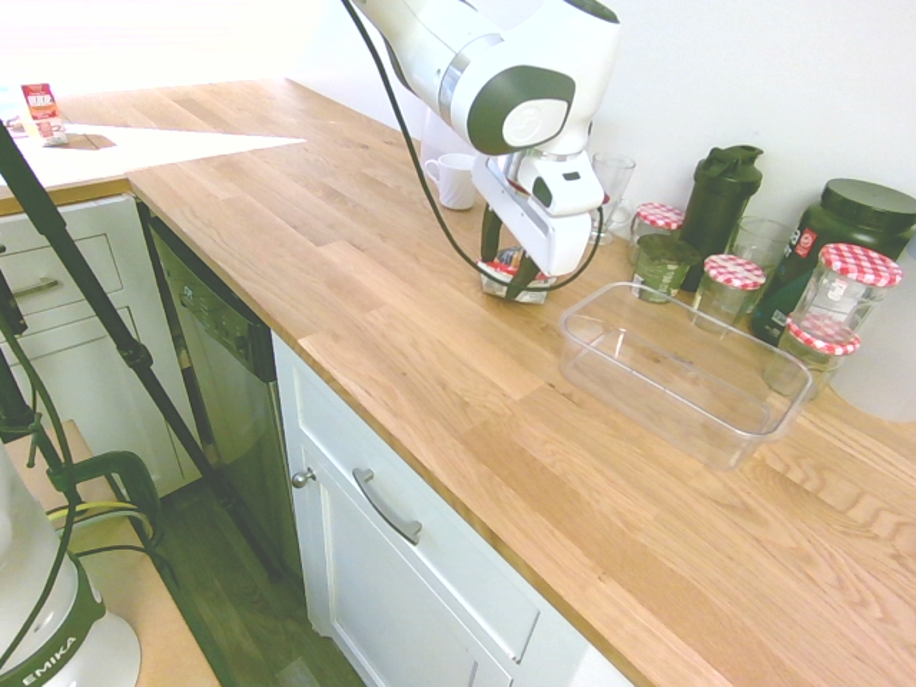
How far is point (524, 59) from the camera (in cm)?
46.6
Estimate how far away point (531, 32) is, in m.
0.475
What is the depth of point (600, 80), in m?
0.518
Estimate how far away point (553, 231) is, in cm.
58.3
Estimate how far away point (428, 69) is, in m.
0.505
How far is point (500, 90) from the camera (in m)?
0.461
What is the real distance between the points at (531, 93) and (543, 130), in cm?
4.4
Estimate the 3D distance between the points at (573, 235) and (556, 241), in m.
0.021
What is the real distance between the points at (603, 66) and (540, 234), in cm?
17.6
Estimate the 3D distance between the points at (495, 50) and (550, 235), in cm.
19.3
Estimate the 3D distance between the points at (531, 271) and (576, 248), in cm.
8.1
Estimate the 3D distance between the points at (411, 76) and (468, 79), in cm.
8.8
